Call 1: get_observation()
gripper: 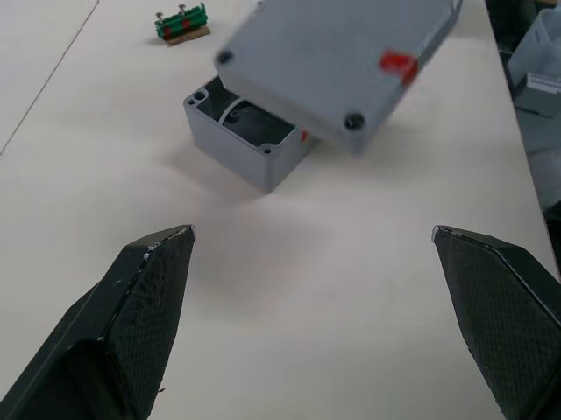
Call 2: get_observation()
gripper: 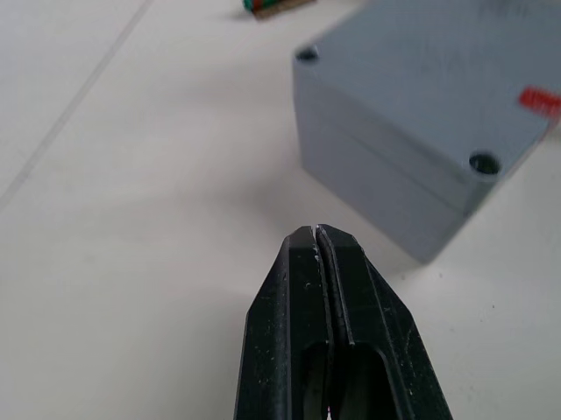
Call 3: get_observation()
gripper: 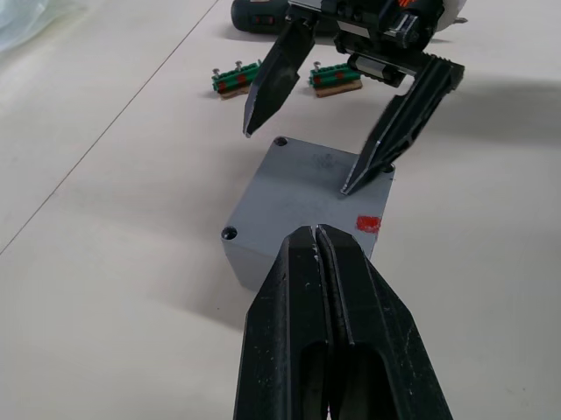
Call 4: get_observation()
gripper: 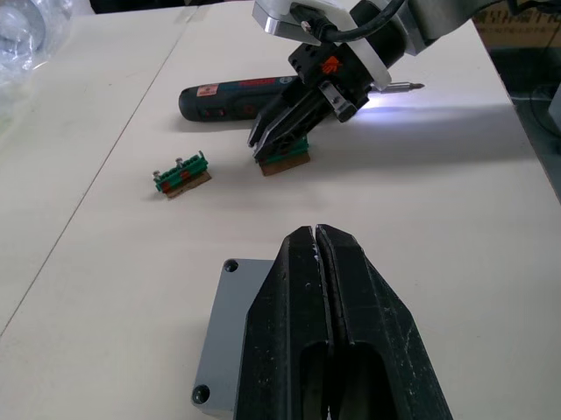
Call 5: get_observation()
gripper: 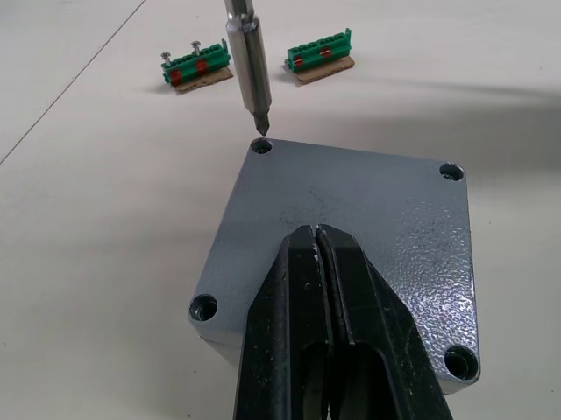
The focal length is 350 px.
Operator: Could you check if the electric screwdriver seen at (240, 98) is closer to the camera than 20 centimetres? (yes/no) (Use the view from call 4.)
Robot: No.
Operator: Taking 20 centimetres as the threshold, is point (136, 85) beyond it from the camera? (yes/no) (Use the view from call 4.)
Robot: Yes.
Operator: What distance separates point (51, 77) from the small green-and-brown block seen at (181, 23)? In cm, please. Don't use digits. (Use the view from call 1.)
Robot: Twelve centimetres.
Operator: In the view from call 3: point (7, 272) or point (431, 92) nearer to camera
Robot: Point (431, 92).
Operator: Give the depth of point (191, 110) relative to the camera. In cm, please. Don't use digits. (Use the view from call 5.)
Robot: Twenty-four centimetres.
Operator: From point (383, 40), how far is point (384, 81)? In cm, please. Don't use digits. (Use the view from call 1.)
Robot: Two centimetres.
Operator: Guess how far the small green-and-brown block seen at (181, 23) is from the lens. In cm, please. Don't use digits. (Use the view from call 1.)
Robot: Thirty-one centimetres.
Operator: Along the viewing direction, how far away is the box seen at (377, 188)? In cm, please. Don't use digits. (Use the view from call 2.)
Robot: Twelve centimetres.
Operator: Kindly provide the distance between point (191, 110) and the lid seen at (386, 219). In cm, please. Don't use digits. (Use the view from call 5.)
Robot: Eighteen centimetres.
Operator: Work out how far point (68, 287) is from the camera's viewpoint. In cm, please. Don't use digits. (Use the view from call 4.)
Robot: Twenty-six centimetres.
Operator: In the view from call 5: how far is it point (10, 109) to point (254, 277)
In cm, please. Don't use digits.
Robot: Twenty-six centimetres.
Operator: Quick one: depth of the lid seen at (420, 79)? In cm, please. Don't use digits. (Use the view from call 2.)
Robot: Eleven centimetres.
